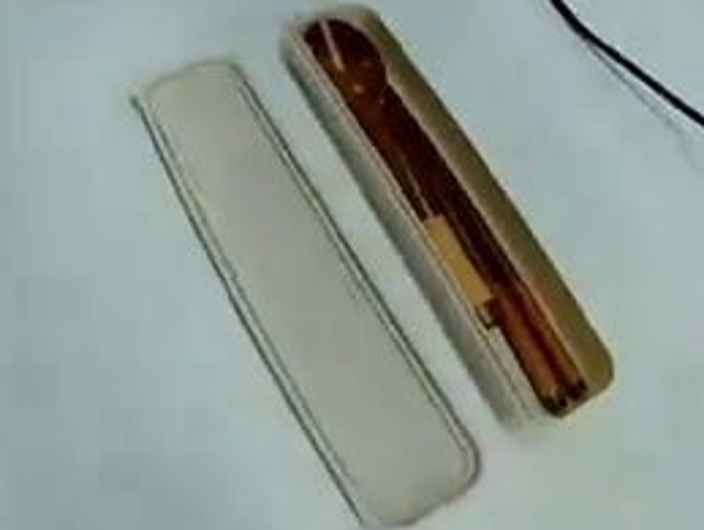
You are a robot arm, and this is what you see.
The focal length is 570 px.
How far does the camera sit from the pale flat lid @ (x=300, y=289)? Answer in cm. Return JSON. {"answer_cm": 23.7}
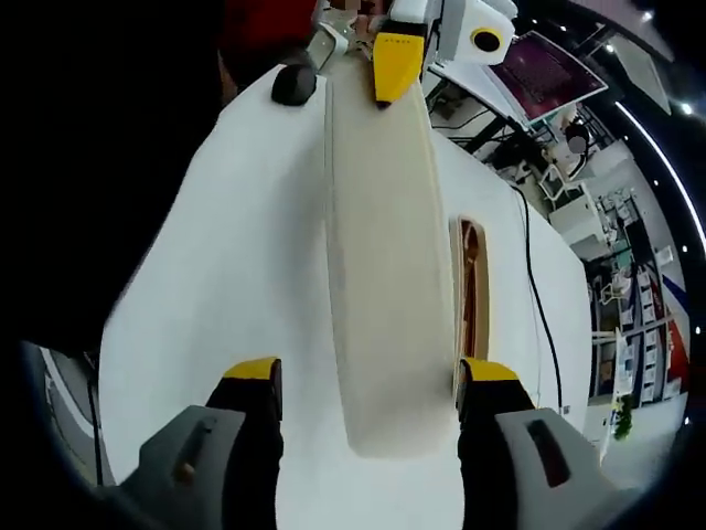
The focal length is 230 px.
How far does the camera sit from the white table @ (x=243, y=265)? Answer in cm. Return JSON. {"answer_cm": 17.5}
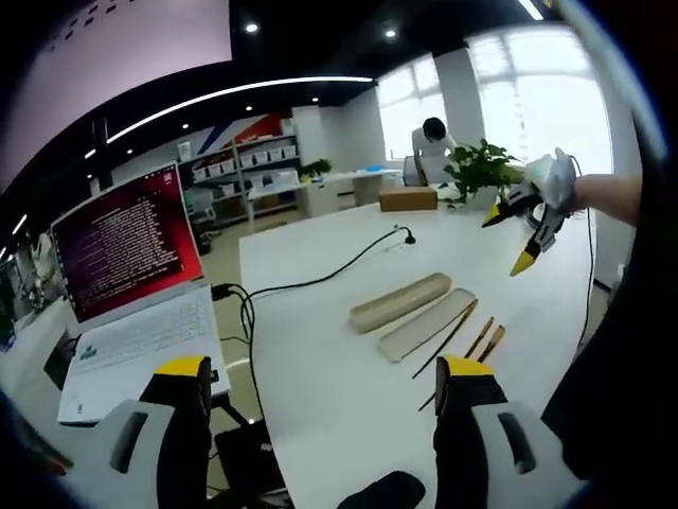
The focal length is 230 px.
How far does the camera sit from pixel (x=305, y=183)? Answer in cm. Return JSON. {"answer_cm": 302.6}
